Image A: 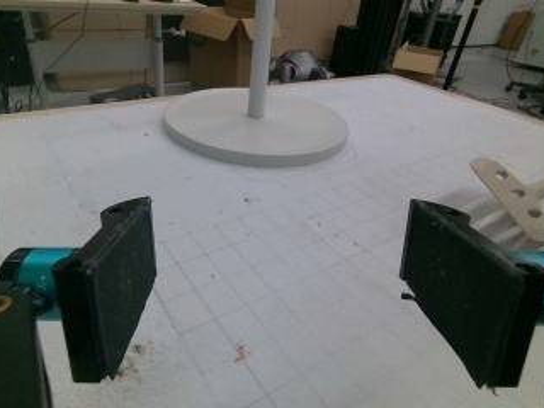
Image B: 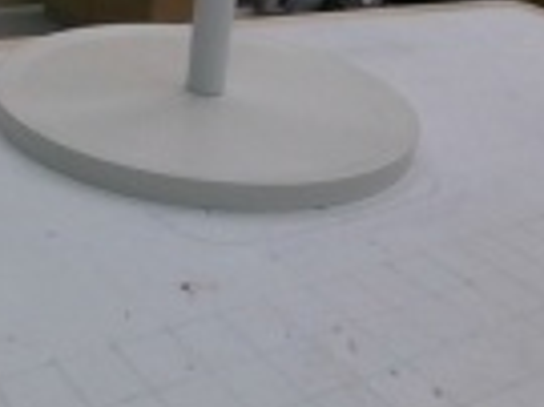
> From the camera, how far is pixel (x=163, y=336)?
271 mm
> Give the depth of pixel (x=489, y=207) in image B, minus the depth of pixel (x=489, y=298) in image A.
319 mm
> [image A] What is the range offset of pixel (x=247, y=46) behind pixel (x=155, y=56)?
292 mm
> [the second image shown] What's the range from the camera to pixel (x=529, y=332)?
307 mm
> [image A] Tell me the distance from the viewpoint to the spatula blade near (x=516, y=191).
287 mm
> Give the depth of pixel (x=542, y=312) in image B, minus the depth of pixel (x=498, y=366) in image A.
249 mm
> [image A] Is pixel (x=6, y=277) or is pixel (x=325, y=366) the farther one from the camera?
pixel (x=325, y=366)
